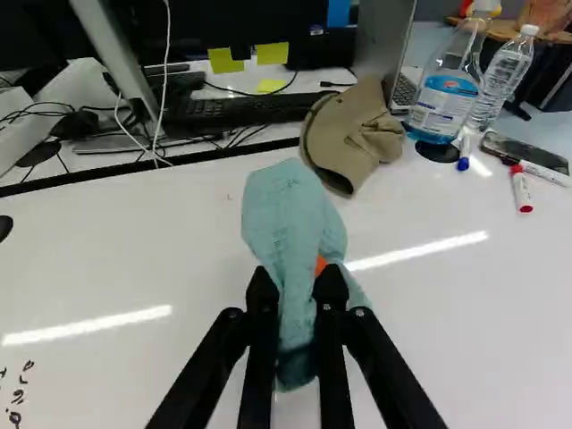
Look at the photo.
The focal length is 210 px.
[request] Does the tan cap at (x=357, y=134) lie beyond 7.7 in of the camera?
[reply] Yes
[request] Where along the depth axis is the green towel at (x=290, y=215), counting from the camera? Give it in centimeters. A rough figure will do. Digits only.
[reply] 13
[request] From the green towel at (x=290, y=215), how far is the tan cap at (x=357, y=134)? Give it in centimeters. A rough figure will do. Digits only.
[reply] 35
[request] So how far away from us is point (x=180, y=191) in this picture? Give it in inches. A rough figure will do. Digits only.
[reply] 15
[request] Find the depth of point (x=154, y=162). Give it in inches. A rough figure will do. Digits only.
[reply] 17
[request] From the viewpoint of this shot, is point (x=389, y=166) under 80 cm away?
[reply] Yes
